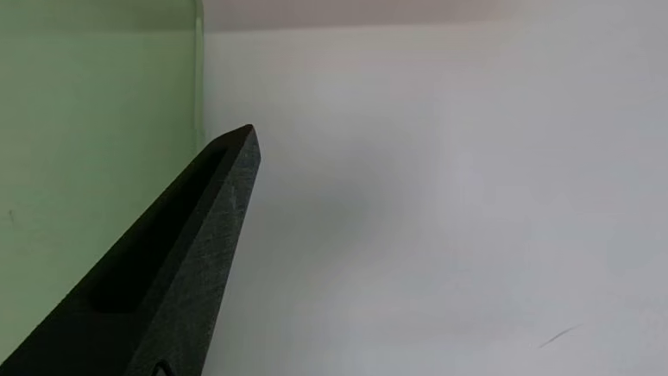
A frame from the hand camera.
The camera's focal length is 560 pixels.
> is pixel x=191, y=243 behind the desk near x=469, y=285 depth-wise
no
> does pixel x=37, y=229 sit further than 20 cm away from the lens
yes
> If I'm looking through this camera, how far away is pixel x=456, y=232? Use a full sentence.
In camera coordinates, pixel x=456, y=232 has a depth of 33.4 cm.
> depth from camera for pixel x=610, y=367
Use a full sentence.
From the lens, pixel x=610, y=367 is about 30.9 cm away.
